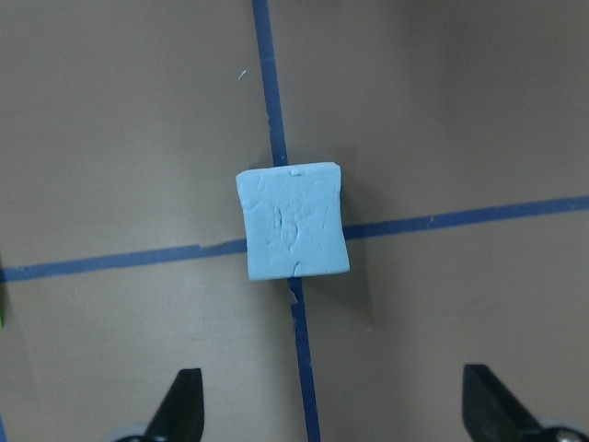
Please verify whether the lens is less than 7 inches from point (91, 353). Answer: no
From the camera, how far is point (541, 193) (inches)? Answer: approx. 11.8 inches
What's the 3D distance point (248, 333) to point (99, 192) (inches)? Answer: approx. 5.7 inches
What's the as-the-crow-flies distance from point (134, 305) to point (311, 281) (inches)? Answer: approx. 5.1 inches
